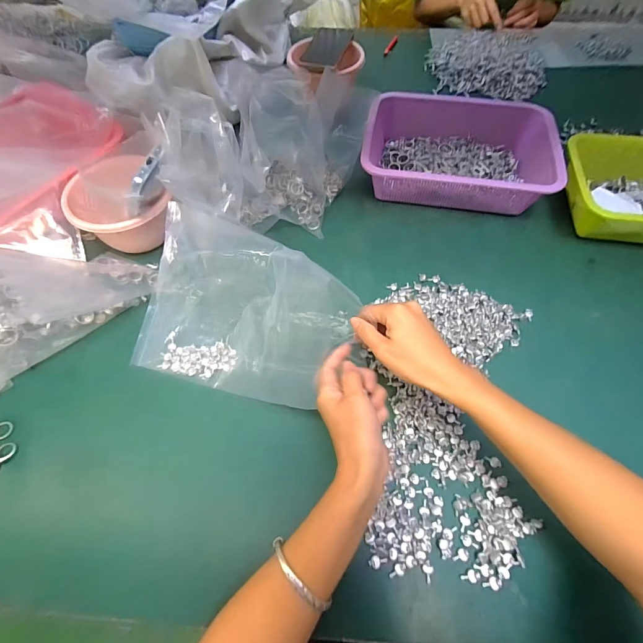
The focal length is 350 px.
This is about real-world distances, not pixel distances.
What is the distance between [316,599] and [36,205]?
1.982 ft

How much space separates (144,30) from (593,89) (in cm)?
111.0

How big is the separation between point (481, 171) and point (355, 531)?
1.932 ft

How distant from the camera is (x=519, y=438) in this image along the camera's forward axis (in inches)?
10.87

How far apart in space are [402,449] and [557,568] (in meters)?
0.171

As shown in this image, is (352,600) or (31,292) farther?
(31,292)

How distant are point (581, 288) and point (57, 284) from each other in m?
0.743

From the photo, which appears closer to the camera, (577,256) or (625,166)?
(577,256)

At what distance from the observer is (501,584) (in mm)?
329

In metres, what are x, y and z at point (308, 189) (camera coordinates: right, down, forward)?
(-0.022, -0.227, 0.595)

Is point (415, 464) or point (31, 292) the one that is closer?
point (415, 464)

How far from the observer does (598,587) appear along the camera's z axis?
0.307m

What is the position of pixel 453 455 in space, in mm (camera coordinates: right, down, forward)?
(148, 150, 388)

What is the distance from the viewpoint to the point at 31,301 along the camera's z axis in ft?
1.481

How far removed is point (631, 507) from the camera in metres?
0.238

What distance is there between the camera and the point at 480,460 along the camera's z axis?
38.6 cm

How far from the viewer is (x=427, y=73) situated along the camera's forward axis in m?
0.816

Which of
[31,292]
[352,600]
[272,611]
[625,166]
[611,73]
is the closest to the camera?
[272,611]

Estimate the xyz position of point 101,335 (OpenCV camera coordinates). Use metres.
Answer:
(-0.303, 0.019, 0.478)

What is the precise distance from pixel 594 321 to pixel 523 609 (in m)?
0.375

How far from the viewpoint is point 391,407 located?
1.372 ft

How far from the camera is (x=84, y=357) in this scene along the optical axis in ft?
1.514

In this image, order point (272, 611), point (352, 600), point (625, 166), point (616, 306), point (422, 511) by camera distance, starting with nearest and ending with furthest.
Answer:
point (272, 611) < point (352, 600) < point (422, 511) < point (616, 306) < point (625, 166)
